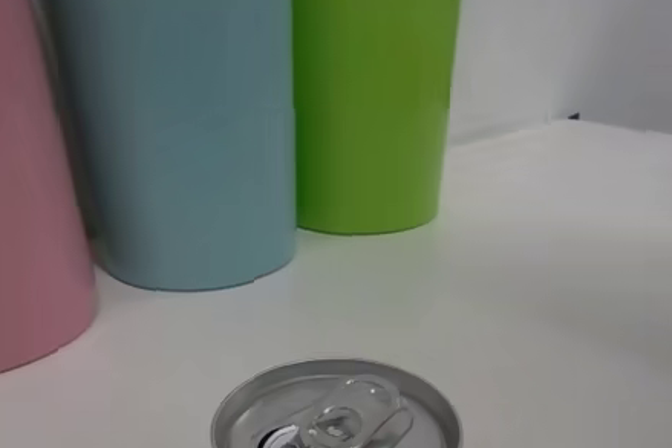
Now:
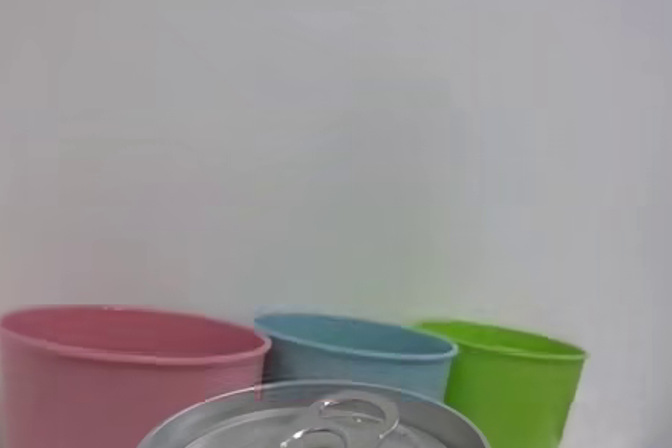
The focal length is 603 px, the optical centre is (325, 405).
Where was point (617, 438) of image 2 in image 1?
[541, 87]
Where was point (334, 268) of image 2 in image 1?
out of view
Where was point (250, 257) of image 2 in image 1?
out of view
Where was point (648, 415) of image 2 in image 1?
[574, 55]
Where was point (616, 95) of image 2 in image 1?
out of view
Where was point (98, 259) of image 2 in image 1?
out of view
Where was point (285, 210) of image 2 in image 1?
out of view
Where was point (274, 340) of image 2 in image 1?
out of view
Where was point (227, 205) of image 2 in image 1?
out of view
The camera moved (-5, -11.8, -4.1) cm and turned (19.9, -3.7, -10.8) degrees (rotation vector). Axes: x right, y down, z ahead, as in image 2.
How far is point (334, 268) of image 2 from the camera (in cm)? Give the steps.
In image 1: out of view, so can't triangulate
Depth by eye ≈ 55.0 cm
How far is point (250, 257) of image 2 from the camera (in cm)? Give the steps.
In image 1: out of view, so can't triangulate
Depth by eye ≈ 50.5 cm
